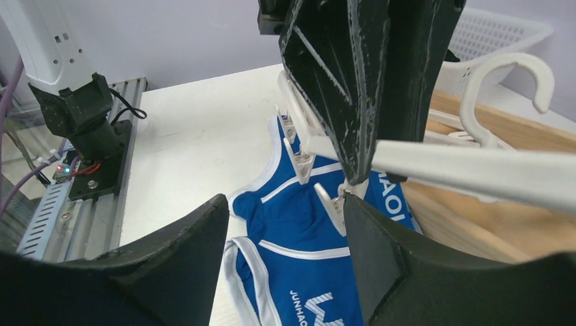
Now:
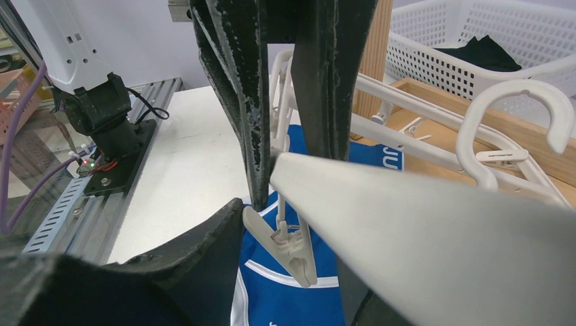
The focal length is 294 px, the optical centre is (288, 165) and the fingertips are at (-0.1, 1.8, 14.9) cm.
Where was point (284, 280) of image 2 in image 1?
[296, 254]
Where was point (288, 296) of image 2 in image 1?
[302, 268]
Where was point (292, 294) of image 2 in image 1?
[306, 266]
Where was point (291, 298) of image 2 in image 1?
[305, 269]
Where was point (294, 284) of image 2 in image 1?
[307, 257]
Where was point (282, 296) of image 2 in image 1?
[297, 268]
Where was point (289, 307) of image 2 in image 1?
[305, 277]
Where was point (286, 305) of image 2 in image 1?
[302, 276]
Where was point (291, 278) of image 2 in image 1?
[304, 251]
